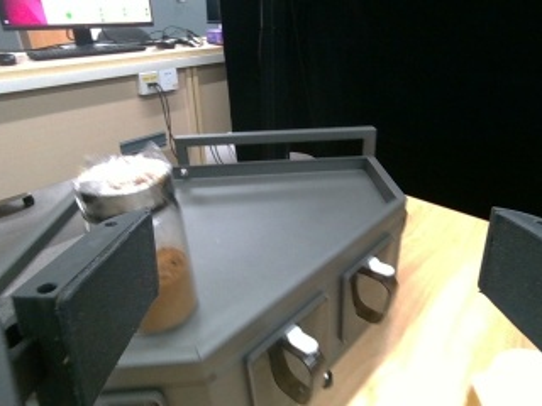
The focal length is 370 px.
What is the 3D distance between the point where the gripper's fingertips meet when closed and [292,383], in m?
0.181

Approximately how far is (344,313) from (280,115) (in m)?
1.368

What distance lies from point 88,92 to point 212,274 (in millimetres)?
1435

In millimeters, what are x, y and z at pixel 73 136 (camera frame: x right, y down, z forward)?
(-794, -270, 1491)

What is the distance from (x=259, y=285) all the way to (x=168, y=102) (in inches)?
61.78

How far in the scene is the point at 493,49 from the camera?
0.854m

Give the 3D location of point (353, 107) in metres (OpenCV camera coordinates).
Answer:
(0.288, -0.335, 1.284)

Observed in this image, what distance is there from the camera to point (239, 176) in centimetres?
46.2

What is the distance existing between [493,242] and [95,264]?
0.096 meters

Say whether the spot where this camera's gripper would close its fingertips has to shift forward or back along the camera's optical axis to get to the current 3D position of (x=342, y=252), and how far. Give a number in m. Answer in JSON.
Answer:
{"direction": "forward", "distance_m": 0.164}

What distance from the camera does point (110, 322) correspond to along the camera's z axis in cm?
7.5

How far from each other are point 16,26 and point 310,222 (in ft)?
5.355

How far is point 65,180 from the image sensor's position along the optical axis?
5.024 ft

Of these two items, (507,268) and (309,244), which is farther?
(309,244)

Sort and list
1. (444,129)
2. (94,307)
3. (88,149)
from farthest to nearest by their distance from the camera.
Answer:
(88,149), (444,129), (94,307)

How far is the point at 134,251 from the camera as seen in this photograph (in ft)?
0.282

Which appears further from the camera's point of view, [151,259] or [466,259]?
[466,259]

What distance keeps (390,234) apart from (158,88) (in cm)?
151.9

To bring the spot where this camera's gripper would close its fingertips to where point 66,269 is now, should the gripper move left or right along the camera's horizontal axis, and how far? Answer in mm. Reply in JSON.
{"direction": "left", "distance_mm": 49}

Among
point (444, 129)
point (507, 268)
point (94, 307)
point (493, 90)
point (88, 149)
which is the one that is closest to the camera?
point (94, 307)

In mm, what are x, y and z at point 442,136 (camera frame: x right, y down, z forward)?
(480, -187, 1014)

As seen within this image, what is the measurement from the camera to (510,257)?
0.296ft

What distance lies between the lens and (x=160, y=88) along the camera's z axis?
64.08 inches

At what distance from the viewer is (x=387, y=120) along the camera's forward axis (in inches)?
46.09

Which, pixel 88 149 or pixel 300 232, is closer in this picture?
pixel 300 232

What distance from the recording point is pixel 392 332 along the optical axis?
39.0cm

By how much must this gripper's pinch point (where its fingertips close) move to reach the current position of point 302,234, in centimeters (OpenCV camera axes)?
(1.8, 2.2, 23.1)
